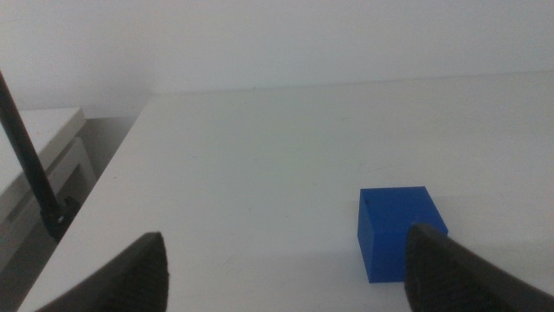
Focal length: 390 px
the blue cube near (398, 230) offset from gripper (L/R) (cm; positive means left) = -8.0
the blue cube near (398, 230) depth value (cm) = 27.1
